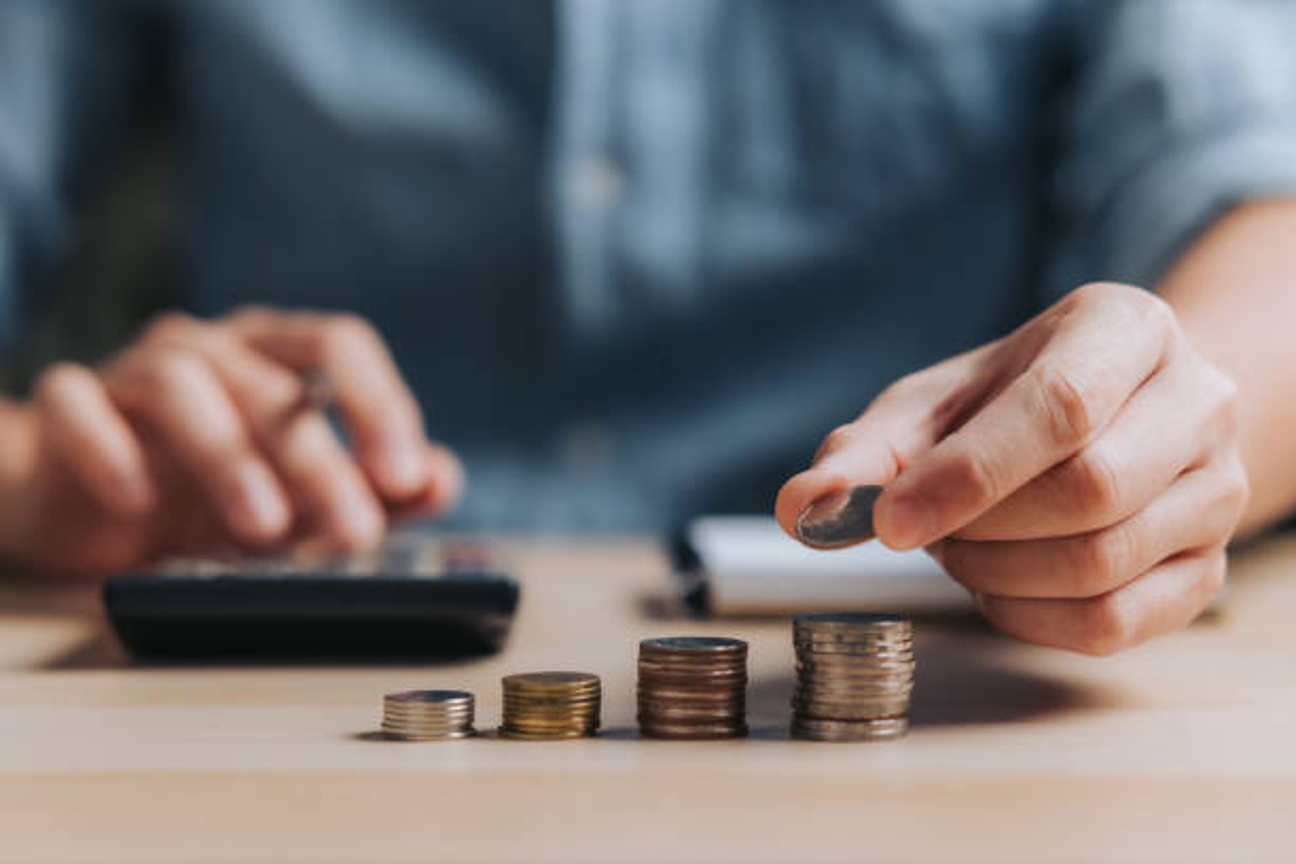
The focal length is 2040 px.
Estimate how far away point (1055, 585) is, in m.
0.464
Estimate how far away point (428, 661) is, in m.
0.521
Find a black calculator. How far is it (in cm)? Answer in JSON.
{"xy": [320, 606], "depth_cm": 50.9}
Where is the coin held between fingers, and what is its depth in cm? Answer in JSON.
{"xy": [839, 517], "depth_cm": 43.6}
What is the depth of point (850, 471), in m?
0.444
